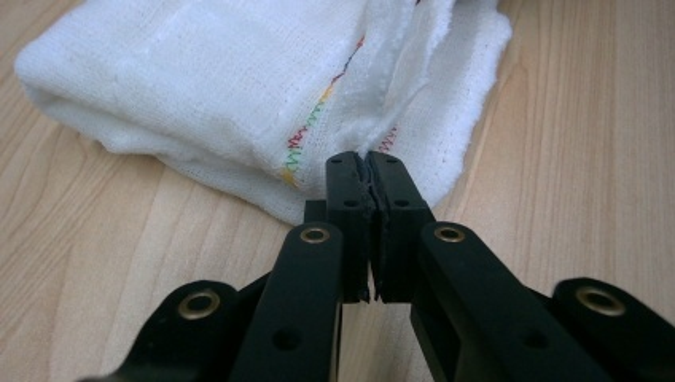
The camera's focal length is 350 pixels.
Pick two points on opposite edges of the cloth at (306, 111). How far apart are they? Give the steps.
Real size ~ 15.0 cm
Edge pixels: (43, 111), (479, 111)
Size in pixels = 479 - 43 = 436 px
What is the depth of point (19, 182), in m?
0.129
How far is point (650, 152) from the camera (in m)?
0.132
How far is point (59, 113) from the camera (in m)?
0.109
